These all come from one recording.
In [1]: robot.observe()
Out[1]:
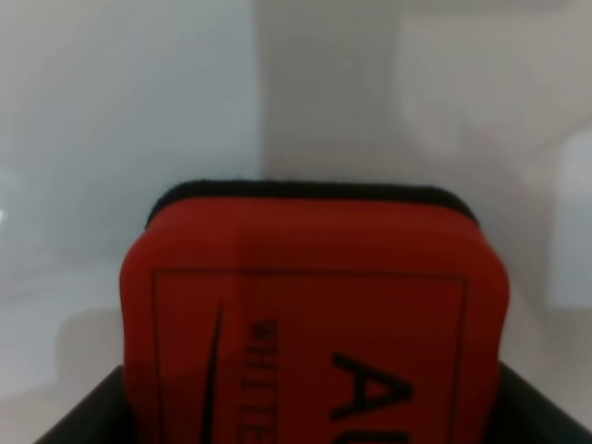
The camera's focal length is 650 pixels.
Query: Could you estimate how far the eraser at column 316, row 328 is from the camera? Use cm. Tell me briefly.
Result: Roughly 9.2 cm from the viewpoint.
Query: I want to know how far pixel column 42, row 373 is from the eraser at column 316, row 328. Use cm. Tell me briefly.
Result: About 5.4 cm.
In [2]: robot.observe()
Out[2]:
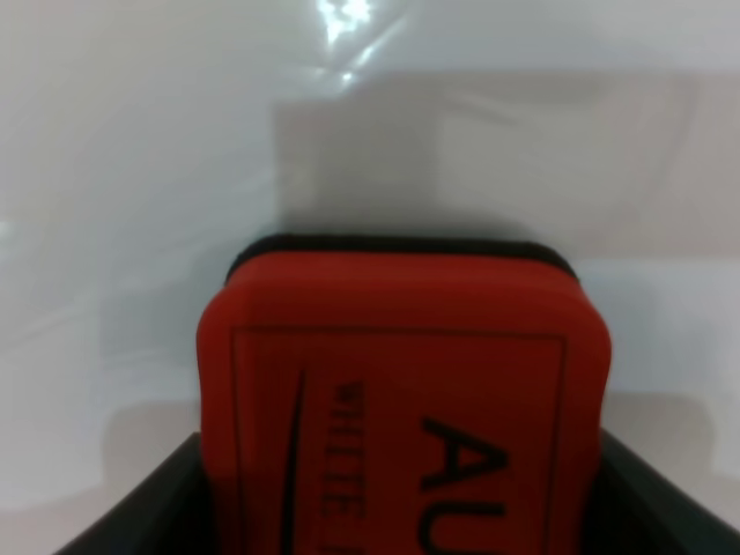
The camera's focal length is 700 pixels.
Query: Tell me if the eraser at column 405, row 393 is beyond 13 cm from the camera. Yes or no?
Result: No
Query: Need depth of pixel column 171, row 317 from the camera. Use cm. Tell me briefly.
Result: 10.8 cm from the camera.
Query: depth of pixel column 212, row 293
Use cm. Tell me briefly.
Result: Roughly 10.7 cm from the viewpoint.
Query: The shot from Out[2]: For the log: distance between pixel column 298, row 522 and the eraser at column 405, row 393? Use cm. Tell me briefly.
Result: Somewhere around 2.4 cm.
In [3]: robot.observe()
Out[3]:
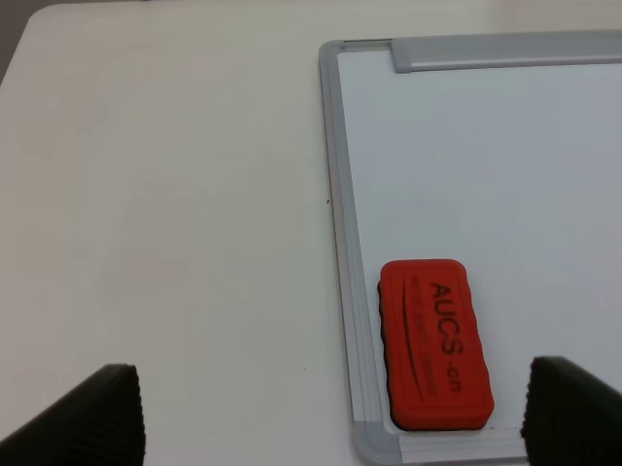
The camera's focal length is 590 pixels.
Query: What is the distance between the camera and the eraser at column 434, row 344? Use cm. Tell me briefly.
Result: Maybe 34.8 cm.
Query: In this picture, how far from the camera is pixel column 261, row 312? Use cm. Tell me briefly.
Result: Roughly 38.6 cm from the viewpoint.
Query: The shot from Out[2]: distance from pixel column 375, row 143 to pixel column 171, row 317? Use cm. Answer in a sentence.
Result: They're about 4.1 cm apart.
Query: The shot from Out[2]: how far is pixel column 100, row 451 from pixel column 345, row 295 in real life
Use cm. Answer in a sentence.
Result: They're about 5.3 cm apart.
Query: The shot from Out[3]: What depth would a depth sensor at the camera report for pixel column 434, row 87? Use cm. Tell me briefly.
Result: Estimated at 52.9 cm.
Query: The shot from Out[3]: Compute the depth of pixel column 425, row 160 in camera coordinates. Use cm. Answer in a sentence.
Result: Its depth is about 47.3 cm.
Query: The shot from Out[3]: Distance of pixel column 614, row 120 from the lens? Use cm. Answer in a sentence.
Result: Pixel column 614, row 120 sits about 49.9 cm away.
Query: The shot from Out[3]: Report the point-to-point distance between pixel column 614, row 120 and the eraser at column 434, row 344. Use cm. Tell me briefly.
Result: Somewhere around 28.5 cm.
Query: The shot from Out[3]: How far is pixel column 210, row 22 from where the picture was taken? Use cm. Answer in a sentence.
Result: Its depth is about 59.7 cm.
